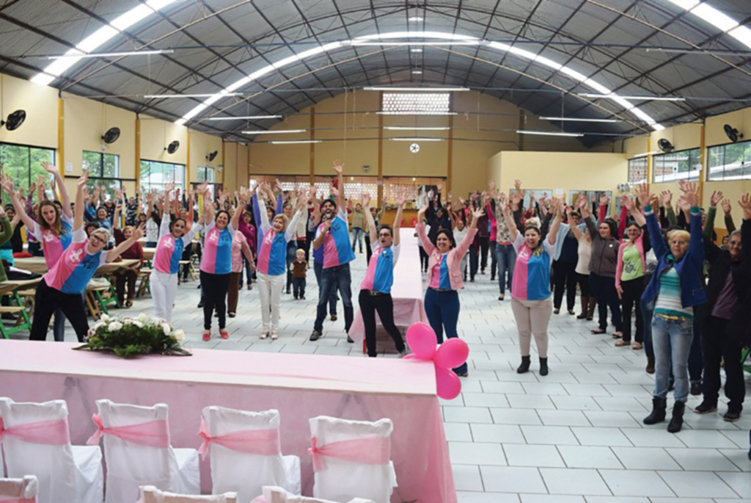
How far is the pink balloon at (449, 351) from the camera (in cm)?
361.5
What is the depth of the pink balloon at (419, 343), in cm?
375.6
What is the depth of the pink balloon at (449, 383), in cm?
361.1
